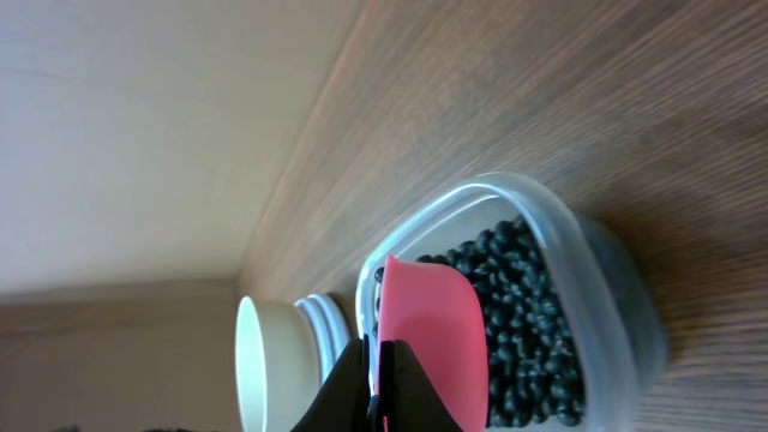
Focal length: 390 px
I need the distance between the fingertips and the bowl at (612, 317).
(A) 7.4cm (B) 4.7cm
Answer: A
